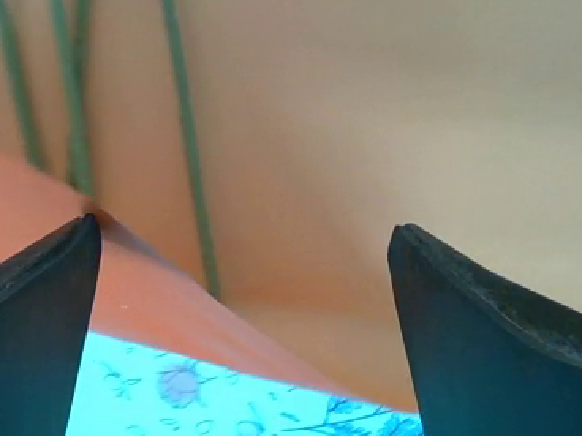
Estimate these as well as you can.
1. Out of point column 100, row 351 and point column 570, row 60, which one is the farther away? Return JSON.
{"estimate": "point column 100, row 351"}
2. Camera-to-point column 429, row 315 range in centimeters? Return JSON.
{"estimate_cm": 12.3}
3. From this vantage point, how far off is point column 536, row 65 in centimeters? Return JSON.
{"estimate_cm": 19.4}
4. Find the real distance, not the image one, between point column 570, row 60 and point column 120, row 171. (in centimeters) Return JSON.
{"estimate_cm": 15.9}
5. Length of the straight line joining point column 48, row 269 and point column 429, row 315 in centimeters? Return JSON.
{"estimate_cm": 7.2}
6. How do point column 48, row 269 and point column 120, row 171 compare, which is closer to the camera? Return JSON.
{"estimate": "point column 48, row 269"}
